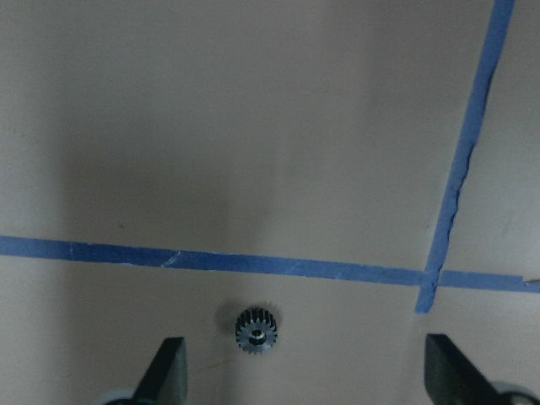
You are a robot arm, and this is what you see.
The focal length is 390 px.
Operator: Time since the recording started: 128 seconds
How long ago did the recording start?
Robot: The recording started 128 seconds ago.
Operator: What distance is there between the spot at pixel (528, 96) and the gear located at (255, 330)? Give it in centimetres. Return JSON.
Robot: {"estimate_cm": 18}
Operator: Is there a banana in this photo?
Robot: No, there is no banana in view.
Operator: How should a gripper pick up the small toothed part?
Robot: Grip gently across opposite sides
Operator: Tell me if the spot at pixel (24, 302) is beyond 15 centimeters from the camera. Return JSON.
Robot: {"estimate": true}
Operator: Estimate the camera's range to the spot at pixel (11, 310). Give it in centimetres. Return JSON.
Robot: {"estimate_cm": 20}
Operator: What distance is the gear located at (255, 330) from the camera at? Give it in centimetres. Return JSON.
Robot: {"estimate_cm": 20}
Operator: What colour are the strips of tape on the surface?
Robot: Blue
